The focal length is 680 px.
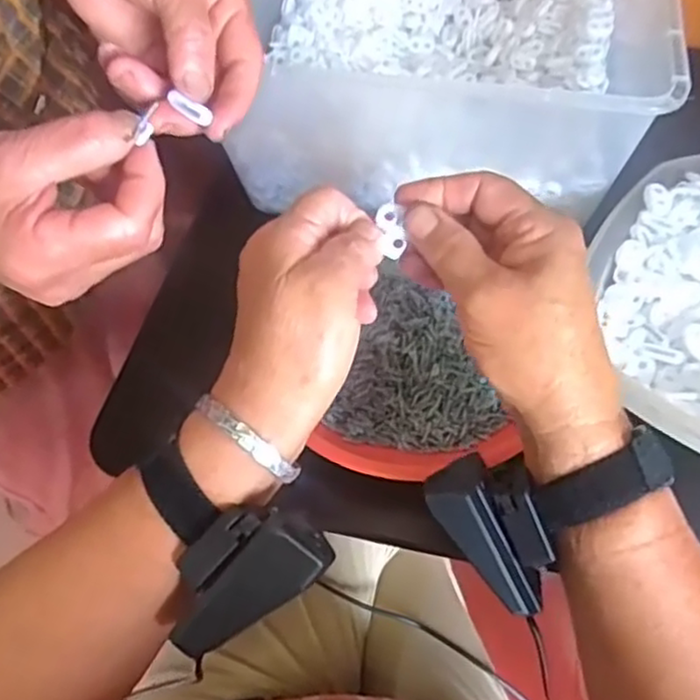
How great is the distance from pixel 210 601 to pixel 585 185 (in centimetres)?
33.3

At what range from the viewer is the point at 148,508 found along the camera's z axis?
0.935 ft

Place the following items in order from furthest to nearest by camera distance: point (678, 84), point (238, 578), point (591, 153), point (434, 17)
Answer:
1. point (434, 17)
2. point (591, 153)
3. point (678, 84)
4. point (238, 578)

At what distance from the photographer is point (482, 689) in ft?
1.723

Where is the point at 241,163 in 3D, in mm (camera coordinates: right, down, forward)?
(-76, -131, 480)

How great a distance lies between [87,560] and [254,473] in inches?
2.94

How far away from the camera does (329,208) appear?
0.315m

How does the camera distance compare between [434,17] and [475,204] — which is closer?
[475,204]

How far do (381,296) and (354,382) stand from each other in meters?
0.057

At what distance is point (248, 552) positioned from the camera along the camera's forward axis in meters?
0.273

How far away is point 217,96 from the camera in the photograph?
1.073ft

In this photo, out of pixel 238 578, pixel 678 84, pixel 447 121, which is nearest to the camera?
pixel 238 578

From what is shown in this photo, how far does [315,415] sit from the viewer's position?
0.295m

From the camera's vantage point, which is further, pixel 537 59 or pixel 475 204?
pixel 537 59

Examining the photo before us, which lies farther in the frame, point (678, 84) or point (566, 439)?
point (678, 84)

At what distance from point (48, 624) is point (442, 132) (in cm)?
39.2

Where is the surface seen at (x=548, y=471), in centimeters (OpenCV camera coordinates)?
(8.4, 5.1, 28.9)

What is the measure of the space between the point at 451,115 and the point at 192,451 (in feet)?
1.126

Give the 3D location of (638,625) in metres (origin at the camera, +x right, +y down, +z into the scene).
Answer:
(0.115, 0.110, 0.272)

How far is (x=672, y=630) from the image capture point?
0.266m

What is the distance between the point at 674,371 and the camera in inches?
14.40

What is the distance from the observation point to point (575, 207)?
0.443 meters

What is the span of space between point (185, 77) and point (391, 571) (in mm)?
435
